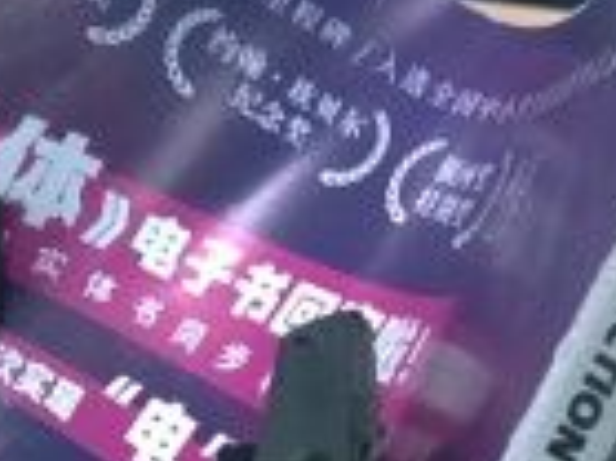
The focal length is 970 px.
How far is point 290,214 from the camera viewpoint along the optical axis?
0.158 metres

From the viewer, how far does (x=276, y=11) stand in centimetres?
16.2

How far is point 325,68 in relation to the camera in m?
0.160

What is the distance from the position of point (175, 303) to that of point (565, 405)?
99 millimetres

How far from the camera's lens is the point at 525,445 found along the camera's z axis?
68mm

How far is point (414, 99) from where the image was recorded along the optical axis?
0.496ft

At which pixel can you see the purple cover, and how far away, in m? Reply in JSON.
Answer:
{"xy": [81, 223], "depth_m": 0.162}

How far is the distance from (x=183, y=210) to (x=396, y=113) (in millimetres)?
38

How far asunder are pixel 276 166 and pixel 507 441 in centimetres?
9.7

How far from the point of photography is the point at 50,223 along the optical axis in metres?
0.163

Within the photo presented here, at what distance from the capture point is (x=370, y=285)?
14.9 centimetres

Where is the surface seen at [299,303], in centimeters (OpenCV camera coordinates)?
(-0.1, 1.2, 15.4)

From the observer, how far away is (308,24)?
0.527 ft

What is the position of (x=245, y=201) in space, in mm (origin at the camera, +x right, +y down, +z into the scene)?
(-10, -4, 160)

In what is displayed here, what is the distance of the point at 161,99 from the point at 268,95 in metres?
0.018
